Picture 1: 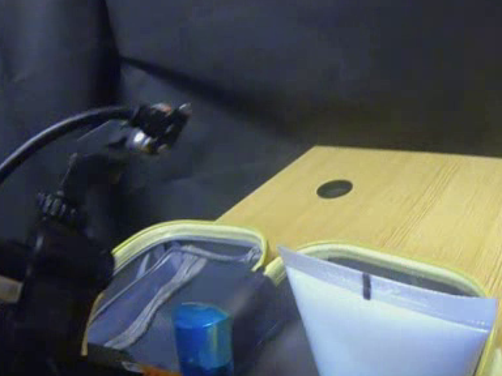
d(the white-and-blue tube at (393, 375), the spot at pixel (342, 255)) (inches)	10
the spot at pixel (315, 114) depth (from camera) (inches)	25
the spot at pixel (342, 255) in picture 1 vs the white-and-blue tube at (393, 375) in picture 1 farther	spot at pixel (342, 255) in picture 1
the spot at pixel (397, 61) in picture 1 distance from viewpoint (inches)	19
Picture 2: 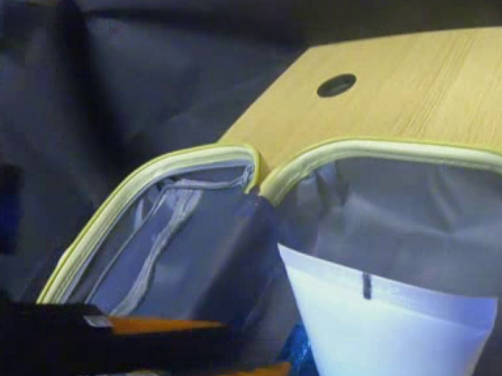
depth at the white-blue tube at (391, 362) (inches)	3
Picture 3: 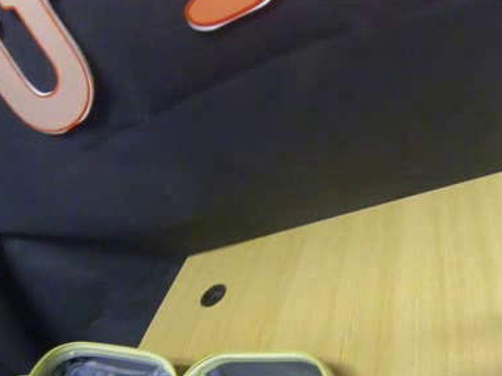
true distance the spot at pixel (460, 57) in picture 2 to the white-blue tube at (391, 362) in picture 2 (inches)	17
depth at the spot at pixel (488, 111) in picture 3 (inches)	17
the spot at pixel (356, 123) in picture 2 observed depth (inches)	16
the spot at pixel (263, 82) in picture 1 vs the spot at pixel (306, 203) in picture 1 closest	spot at pixel (306, 203) in picture 1
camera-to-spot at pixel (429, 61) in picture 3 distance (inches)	16
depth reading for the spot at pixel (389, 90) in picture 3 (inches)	18
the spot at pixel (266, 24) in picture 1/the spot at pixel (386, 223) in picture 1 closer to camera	spot at pixel (386, 223) in picture 1
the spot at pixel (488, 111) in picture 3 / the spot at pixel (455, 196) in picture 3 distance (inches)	6
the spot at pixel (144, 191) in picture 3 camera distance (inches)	26
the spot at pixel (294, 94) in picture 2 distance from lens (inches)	21
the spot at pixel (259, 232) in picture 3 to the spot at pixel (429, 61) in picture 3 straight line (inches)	16
